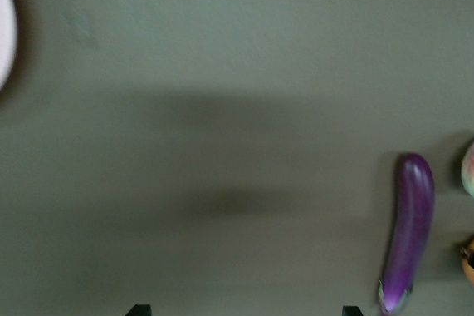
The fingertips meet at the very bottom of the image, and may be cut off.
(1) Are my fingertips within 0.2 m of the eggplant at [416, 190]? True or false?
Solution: False
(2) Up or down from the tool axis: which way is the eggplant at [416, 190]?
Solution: Up
